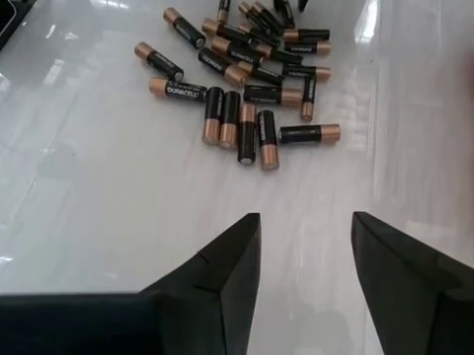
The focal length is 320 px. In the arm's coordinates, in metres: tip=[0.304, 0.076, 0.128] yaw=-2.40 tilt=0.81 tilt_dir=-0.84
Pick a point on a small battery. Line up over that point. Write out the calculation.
Small battery: at (248, 131)
Spot straight below the gripper: (287, 280)
Error right in the picture ≈ -0.031 m
Error up in the picture ≈ 0.110 m
Picture right, in the arm's axes = (cos(yaw), sin(yaw)) = (cos(-2.40), sin(-2.40)) = (-0.737, -0.675)
Picture up, in the arm's axes = (-sin(yaw), cos(yaw)) = (0.675, -0.737)
Move = error right × picture right + error up × picture up = -0.031 × (-0.737, -0.675) + 0.110 × (0.675, -0.737) = (0.097, -0.060) m
Target = tip + move = (0.304, 0.076) + (0.097, -0.060) = (0.401, 0.016) m
Distance to move = √(0.097² + (-0.060)²) = 0.114 m
Lined up already (within 0.02 m)? 0.114 ≥ 0.02, so no
